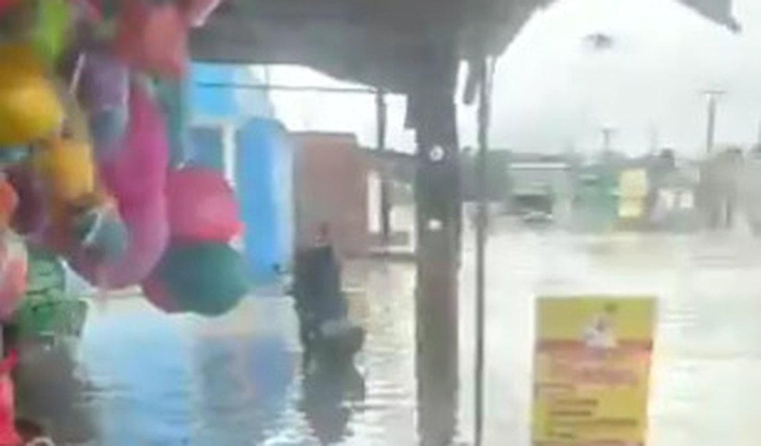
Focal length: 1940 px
Input: Is the red inflatable toy at 201,206 at less than 9 m from the camera?
A. No B. Yes
Output: B
Input: Out of the point at 397,263 and the yellow inflatable toy at 64,168, which is closer in?
A. the point at 397,263 B. the yellow inflatable toy at 64,168
Output: B
Input: Distance, the hanging inflatable toy at 136,197 to the yellow inflatable toy at 64,168?
A. 0.24 m B. 0.36 m C. 0.55 m D. 0.83 m
Output: A
Input: Compute the depth of the hanging inflatable toy at 136,197 in camera coordinates.
A. 2.70 m B. 4.18 m
Output: B
